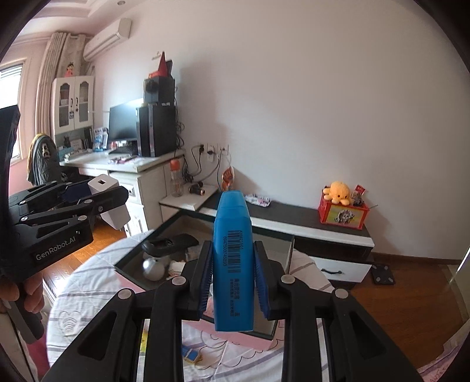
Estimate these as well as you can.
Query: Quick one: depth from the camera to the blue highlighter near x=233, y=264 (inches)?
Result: 3.9 inches.
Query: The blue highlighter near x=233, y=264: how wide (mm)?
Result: 23 millimetres.
